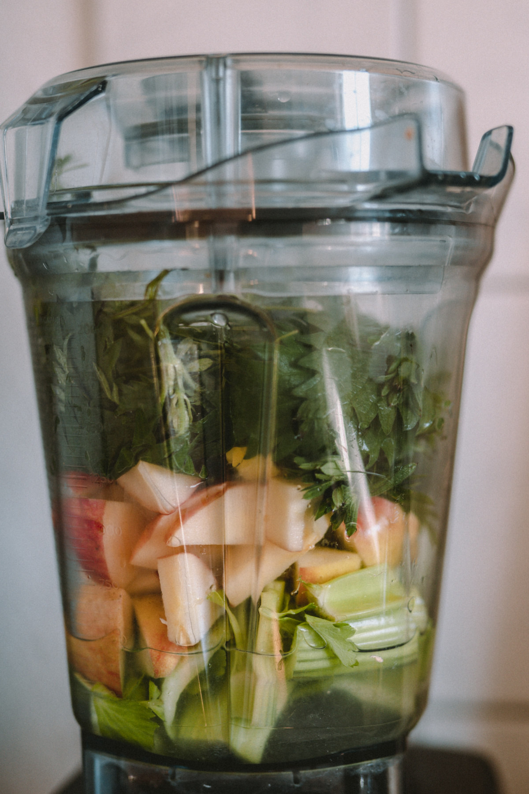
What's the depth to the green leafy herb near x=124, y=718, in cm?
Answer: 32.0cm
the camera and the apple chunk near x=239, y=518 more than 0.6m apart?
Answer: no
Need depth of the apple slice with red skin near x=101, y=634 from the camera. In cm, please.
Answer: 32.3cm
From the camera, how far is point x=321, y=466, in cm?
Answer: 30.3cm
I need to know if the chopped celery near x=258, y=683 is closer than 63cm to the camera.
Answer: yes
